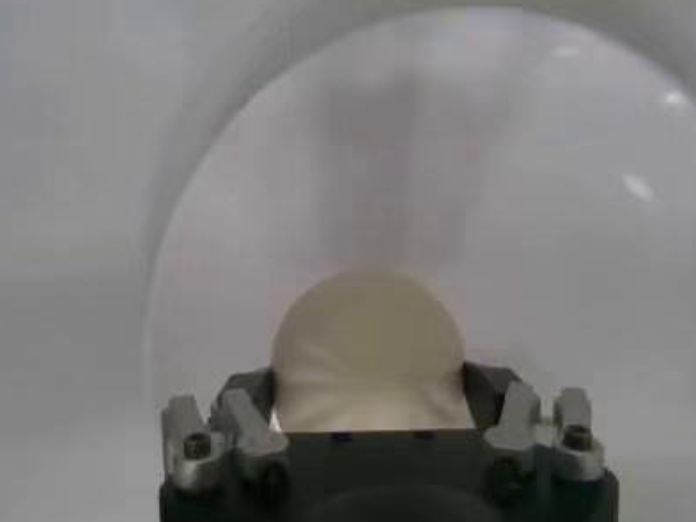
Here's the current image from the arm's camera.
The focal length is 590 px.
### What distance separates the plate at (617, 236) from the spot at pixel (604, 167)? [m] Roughly is fine.
approximately 0.04 metres

### So how far away from us is the plate at (617, 236) in this picture? [m] Roughly is fine.
approximately 0.30 metres

### How far away from the viewer does the spot at pixel (6, 80) sit? [m] Roughly is fine.
approximately 0.28 metres

